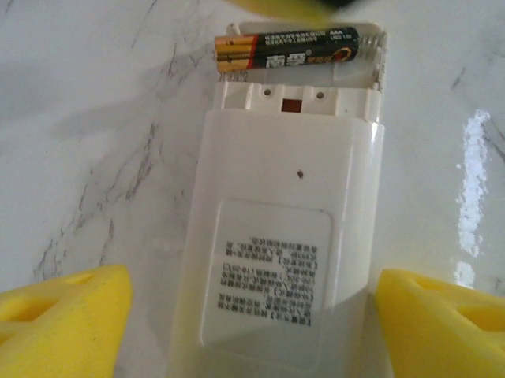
(1) In the gripper's own coordinates, how far up or down is the separate white casing from its approach axis?
Solution: Up 2.2cm
(2) How far sideways must you move the gripper to be aligned with the separate white casing?
Solution: Right 0.7cm
(3) Distance of the separate white casing from the lens?
Solution: 8.3cm
